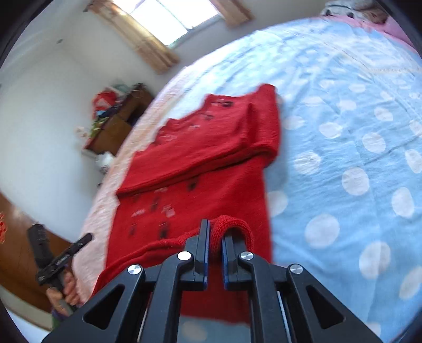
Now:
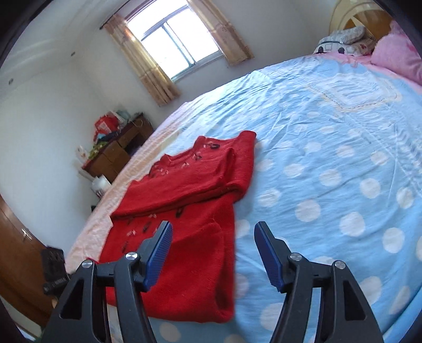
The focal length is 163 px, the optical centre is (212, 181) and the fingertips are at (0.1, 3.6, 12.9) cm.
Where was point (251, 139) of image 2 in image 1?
[272, 93]
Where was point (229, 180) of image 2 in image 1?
[254, 140]
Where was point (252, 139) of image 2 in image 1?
[273, 93]
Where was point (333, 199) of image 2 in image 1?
[381, 169]
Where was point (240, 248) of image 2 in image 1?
[277, 229]
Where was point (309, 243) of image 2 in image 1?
[361, 224]
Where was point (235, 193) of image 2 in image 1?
[264, 157]
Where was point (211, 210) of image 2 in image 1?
[234, 180]
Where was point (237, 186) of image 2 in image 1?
[267, 148]
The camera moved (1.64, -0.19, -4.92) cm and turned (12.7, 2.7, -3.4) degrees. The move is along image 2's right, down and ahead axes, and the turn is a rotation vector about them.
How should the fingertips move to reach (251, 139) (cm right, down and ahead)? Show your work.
Same point in image 1: (272, 93)
Lens distortion: too large to triangulate
Estimated depth ≈ 28.6 cm
Right of the camera ≈ 7.1 cm
Down from the camera ≈ -7.6 cm
Offset = (right, down, depth) - fingertips = (7.1, -7.6, 28.6) - (0.1, 3.6, 12.9) = (7.0, -11.2, 15.7) cm
Between the fingers? no
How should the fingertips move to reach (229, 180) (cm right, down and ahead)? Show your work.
Same point in image 1: (254, 140)
Lens distortion: too large to triangulate
Estimated depth ≈ 23.1 cm
Right of the camera = (x - centre x) × depth / focal length = (229 - 212) × 23.1 / 163 = 2.4 cm
Down from the camera = (y - centre y) × depth / focal length = (180 - 181) × 23.1 / 163 = -0.1 cm
Offset = (right, down, depth) - fingertips = (2.4, -0.1, 23.1) - (0.1, 3.6, 12.9) = (2.3, -3.7, 10.2) cm
Between the fingers? no
